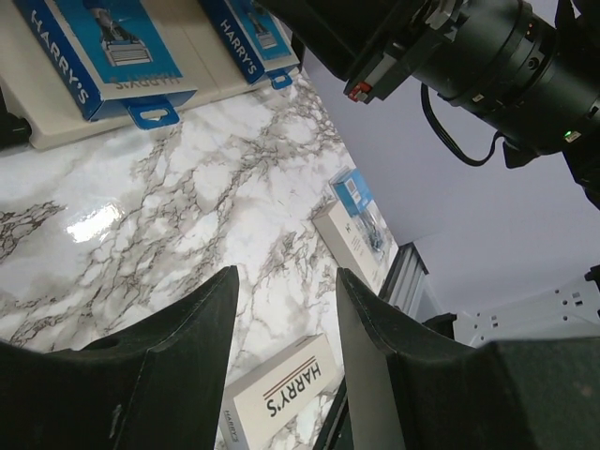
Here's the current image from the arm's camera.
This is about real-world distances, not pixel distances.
- Distance between the point at <358, 98> and the point at <488, 292> please
Use a full sentence.
- Between the point at <358, 98> and the point at <488, 292>, the distance is 0.78m.
- How far does the camera sit from the point at <149, 202>? Use a full sentence.
- The point at <149, 202> lies at roughly 0.37m from the camera.
- Any idea how far the point at <475, 143> is from the point at <194, 195>? Use a full sentence.
- The distance separating the point at <475, 143> and the point at <194, 195> is roughly 0.57m.
